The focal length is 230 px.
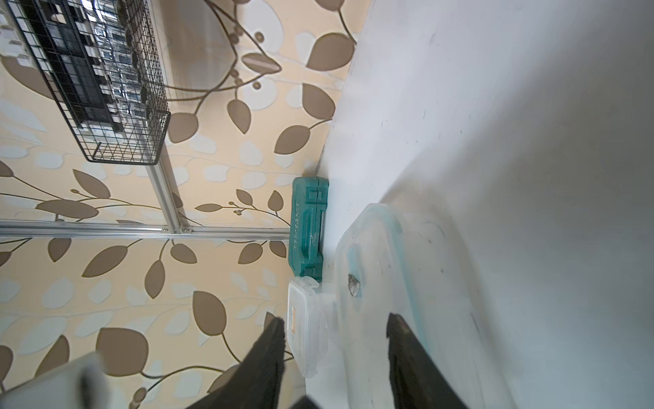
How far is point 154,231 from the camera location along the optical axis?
0.802 metres

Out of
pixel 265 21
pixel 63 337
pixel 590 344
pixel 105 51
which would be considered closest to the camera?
pixel 590 344

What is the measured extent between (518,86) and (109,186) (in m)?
0.913

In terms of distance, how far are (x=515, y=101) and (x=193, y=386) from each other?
2.880 feet

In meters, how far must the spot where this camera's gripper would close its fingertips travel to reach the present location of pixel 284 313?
0.785

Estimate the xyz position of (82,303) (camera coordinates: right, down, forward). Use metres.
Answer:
(-0.723, 0.276, 0.664)

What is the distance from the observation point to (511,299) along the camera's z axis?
0.156 metres

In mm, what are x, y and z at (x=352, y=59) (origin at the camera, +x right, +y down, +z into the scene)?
(40, -261, 454)

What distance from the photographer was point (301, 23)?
0.425 meters

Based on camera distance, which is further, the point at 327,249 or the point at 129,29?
the point at 327,249

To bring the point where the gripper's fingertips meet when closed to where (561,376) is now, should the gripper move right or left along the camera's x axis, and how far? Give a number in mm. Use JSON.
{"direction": "right", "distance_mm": 128}

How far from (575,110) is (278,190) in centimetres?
70.5

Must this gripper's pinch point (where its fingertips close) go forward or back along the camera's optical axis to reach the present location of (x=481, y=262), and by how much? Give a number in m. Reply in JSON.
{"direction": "forward", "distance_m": 0.081}

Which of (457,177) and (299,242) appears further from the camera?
(299,242)

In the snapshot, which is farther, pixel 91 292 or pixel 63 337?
pixel 91 292

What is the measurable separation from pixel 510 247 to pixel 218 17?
1.715ft

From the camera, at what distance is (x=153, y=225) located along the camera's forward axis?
80.8 cm

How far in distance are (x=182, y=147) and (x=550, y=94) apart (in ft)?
2.243

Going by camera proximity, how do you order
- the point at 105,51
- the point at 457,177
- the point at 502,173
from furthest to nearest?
the point at 105,51 > the point at 457,177 > the point at 502,173

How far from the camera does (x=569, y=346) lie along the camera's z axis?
0.126 meters

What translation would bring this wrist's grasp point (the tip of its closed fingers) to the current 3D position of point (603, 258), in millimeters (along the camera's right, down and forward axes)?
(138, -23, 21)

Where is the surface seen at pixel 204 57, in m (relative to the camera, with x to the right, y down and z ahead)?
(-0.249, -0.260, 0.444)

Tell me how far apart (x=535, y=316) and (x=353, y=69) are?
17.02 inches

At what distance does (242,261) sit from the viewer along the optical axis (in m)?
0.854

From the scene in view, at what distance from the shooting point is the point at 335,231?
0.475 metres

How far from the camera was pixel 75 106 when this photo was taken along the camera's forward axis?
31.8cm

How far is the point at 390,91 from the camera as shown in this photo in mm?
310
